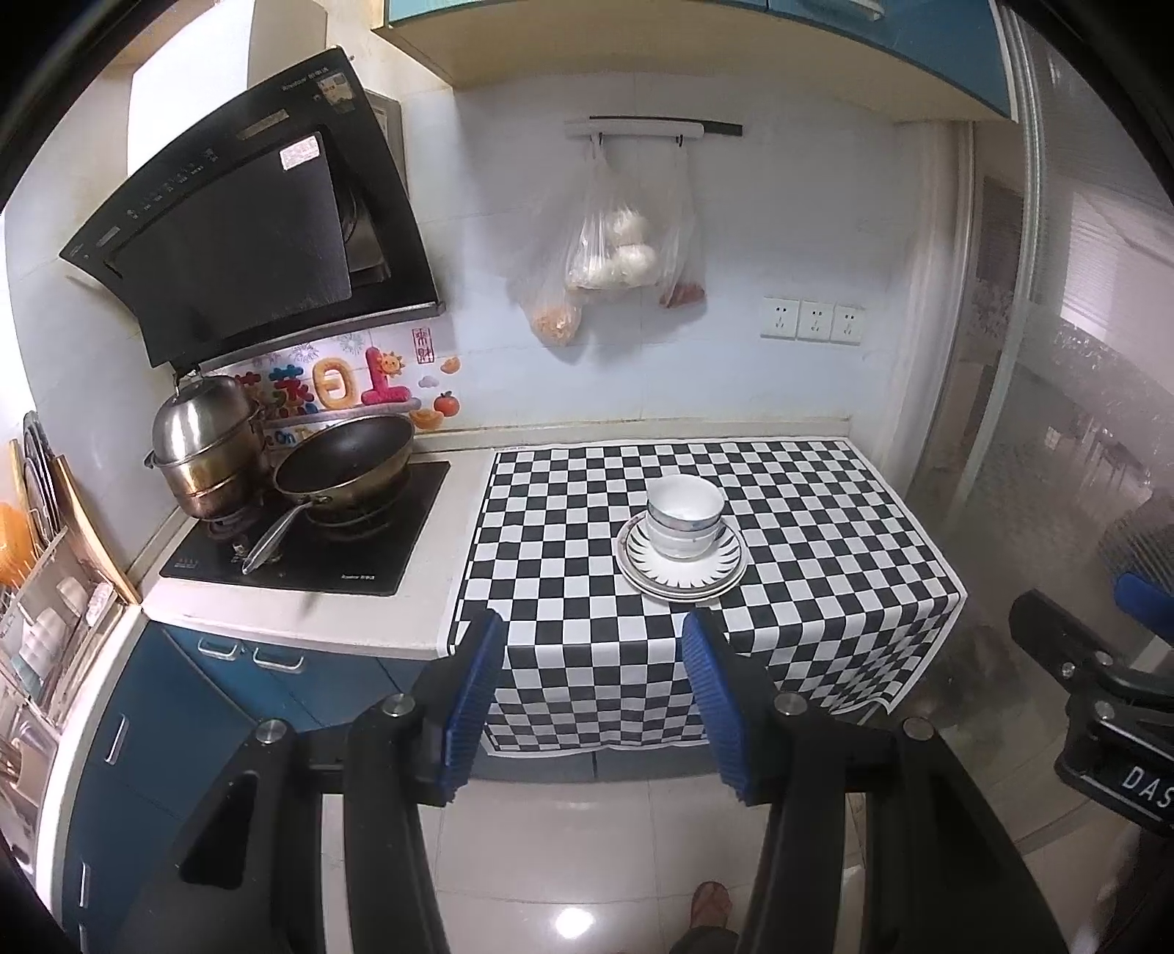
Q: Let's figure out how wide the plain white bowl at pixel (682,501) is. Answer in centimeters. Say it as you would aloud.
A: Eleven centimetres.
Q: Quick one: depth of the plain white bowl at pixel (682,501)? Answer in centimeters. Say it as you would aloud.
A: Sixty-one centimetres.
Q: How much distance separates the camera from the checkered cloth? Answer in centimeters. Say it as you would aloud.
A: Fifty-eight centimetres.
